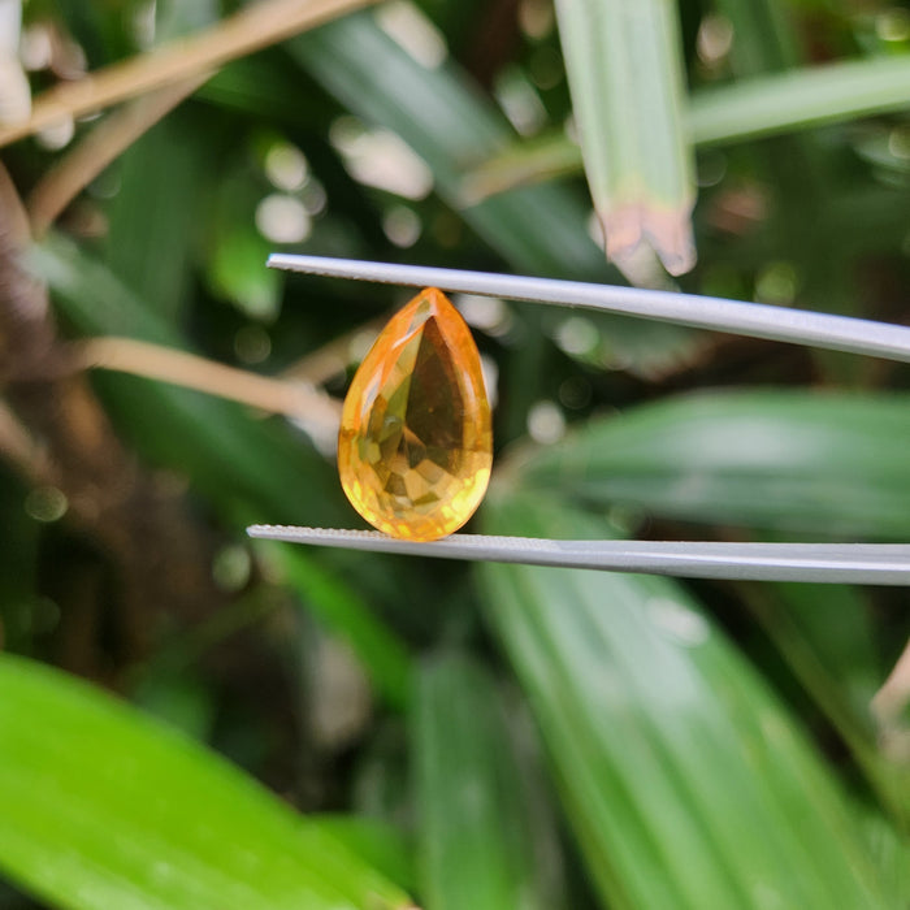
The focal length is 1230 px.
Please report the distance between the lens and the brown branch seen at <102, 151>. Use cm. The estimated depth of the brown branch seen at <102, 151> from the camera is 23.8 cm.
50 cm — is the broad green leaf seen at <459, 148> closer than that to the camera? yes
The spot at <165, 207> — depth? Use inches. The spot at <165, 207> has a depth from the camera of 10.0 in.
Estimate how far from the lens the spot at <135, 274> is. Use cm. The spot at <135, 274> lies at roughly 25.5 cm from the camera.
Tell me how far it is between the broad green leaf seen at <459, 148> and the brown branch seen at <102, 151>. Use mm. The real-world distance between the broad green leaf seen at <459, 148> and the brown branch seen at <102, 151> is approximately 70 mm.
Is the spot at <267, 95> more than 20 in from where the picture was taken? no
